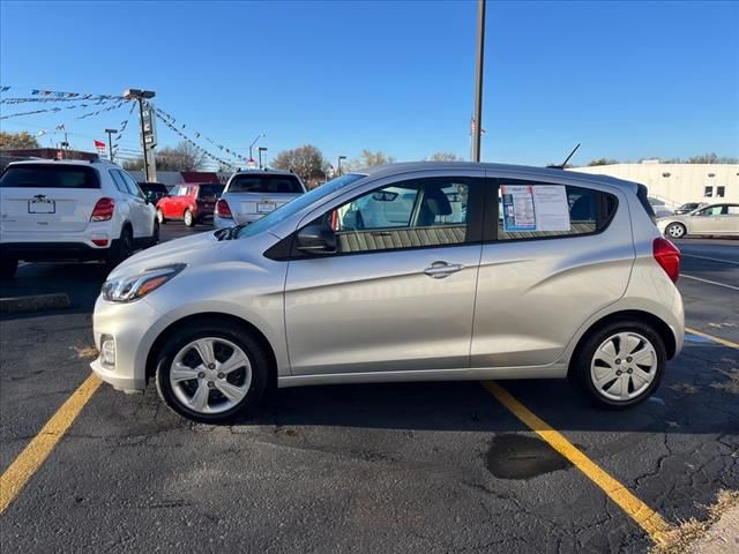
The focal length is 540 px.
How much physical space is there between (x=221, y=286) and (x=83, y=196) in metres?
5.42

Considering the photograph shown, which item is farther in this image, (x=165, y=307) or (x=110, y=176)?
(x=110, y=176)

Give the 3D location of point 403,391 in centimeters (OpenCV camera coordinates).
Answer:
(26, 88, 419)

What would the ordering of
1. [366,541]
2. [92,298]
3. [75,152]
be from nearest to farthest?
[366,541] → [92,298] → [75,152]

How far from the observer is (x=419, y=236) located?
359cm

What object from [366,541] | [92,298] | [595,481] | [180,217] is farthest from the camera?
[180,217]

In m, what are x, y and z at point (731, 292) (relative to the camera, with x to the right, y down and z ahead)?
(5.88, 0.25, 8.84)

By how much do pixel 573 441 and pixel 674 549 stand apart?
1049 mm

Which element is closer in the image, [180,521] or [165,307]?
[180,521]

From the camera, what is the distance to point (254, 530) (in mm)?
2535

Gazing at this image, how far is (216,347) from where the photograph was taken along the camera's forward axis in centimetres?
346

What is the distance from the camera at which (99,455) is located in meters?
3.18

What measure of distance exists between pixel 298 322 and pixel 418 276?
0.81m

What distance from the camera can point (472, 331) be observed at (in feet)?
11.7

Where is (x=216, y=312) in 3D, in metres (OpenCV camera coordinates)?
(-0.95, 0.22, 3.37)

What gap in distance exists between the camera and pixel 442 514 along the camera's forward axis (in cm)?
268

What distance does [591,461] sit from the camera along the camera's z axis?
3213mm

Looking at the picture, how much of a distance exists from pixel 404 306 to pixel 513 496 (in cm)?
126

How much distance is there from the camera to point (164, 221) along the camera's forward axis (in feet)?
77.7

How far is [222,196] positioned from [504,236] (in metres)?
7.21

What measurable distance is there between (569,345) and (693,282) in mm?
7526

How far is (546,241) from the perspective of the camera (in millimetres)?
3652

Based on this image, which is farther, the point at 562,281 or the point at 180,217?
the point at 180,217
